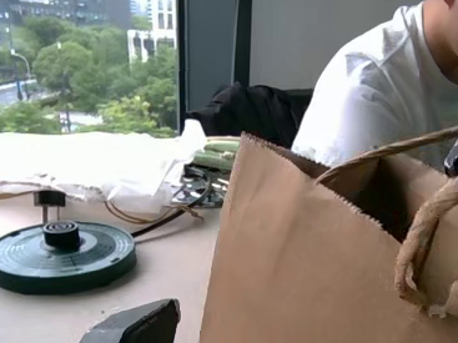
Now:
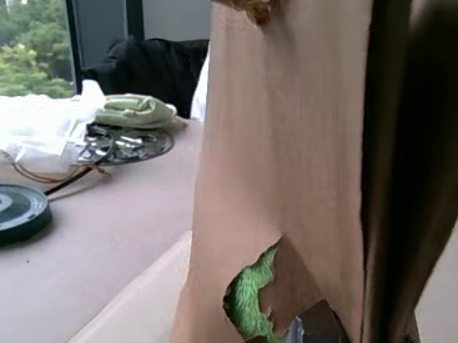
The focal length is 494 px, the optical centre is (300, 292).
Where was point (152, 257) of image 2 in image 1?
hidden
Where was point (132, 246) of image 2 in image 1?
hidden
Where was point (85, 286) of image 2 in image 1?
out of view
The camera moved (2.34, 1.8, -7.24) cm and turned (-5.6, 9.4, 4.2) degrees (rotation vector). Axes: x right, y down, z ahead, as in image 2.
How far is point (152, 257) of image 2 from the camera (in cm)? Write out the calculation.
In image 1: hidden, so can't triangulate
Estimated depth ≈ 42.0 cm
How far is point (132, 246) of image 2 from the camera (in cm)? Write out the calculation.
In image 1: hidden, so can't triangulate
Estimated depth ≈ 43.5 cm
